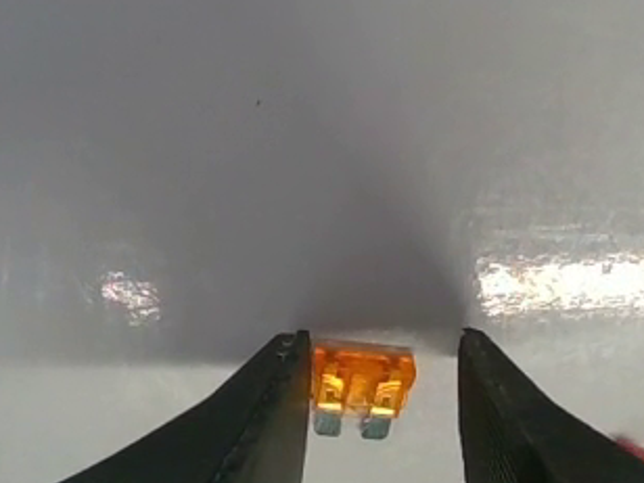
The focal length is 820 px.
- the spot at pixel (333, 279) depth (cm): 14.5
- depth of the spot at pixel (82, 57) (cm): 12.9
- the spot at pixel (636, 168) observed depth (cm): 13.7
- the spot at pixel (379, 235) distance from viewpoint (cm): 14.2
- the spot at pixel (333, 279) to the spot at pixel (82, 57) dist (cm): 5.5
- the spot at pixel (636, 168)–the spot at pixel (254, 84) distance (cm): 6.6
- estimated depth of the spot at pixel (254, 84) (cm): 13.1
